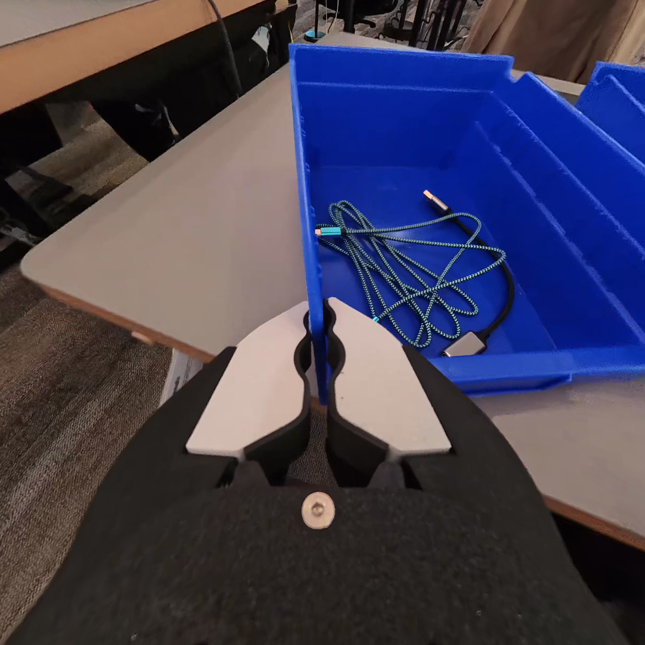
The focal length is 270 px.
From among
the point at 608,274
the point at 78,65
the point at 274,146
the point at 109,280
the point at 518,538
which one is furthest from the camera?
the point at 274,146

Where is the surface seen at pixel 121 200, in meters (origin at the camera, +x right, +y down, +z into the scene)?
(-0.201, -0.122, 0.270)

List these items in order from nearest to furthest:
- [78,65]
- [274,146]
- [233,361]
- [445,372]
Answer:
1. [233,361]
2. [445,372]
3. [78,65]
4. [274,146]

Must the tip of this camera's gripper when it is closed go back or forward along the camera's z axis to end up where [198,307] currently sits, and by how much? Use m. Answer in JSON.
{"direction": "forward", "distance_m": 0.070}

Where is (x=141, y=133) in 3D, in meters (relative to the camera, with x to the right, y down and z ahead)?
(-0.663, -0.692, 0.993)

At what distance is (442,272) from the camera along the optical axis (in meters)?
0.238

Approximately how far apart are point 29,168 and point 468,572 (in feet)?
7.330

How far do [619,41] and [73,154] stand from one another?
2525mm

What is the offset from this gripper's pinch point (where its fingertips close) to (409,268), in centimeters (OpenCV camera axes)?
(7.9, -3.8, 9.8)

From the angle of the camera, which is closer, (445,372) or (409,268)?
(445,372)

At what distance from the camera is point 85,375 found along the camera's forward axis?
2.952ft

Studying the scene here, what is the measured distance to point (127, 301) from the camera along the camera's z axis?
0.212m

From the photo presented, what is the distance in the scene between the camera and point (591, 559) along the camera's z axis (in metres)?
0.271

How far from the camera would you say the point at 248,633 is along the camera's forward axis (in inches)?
1.44

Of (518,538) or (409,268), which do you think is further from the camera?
(409,268)

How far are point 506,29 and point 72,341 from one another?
2074 millimetres

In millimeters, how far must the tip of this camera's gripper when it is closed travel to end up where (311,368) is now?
65

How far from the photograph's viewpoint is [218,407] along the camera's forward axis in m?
0.073

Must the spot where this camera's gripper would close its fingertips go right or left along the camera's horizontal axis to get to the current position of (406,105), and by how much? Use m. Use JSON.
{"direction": "right", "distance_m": 0.085}

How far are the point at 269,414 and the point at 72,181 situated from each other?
1.959 metres

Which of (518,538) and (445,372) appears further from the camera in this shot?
(445,372)

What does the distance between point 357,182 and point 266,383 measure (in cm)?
29.3

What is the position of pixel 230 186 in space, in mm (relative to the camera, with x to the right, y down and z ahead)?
(-100, -147, 293)

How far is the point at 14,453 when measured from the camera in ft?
2.552

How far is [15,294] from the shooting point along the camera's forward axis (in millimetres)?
1041

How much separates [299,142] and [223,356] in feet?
0.453

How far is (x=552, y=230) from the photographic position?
0.214 metres
